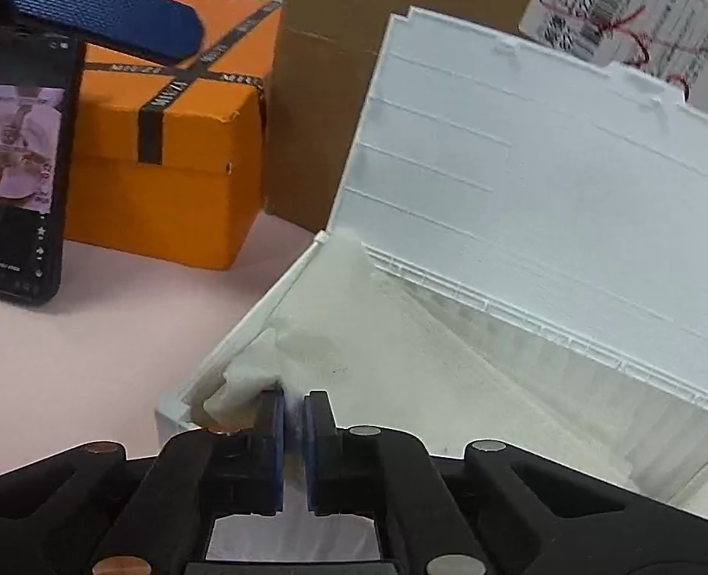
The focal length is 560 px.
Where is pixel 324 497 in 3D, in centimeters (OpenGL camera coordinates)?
(-0.4, -3.5, -9.0)

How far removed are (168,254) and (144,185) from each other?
0.05 m

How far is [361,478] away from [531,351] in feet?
0.49

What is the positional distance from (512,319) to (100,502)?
7.00 inches

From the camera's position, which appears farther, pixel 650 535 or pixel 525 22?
pixel 525 22

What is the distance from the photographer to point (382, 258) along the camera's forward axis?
0.773 ft

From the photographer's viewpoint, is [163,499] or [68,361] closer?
[163,499]

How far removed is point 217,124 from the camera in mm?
285

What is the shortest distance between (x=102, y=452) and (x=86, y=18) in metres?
0.11

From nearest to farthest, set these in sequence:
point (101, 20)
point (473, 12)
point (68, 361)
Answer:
point (101, 20), point (473, 12), point (68, 361)

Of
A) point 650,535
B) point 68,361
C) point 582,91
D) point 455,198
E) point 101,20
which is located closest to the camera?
point 650,535

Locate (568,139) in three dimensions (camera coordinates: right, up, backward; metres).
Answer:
(0.083, 0.055, -0.200)

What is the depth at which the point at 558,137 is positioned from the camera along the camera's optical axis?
0.20 m

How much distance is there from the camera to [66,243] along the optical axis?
0.35 metres

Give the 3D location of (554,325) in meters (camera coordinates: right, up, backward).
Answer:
(0.080, -0.015, -0.215)

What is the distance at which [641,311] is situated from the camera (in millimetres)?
200

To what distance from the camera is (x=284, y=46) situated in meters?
0.32

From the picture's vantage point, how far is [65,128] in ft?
0.91

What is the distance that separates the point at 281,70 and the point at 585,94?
0.20m

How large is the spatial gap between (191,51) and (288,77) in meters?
0.20

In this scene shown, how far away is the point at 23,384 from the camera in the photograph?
0.26 meters

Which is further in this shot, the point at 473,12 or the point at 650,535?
the point at 473,12

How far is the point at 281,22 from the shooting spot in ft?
1.02
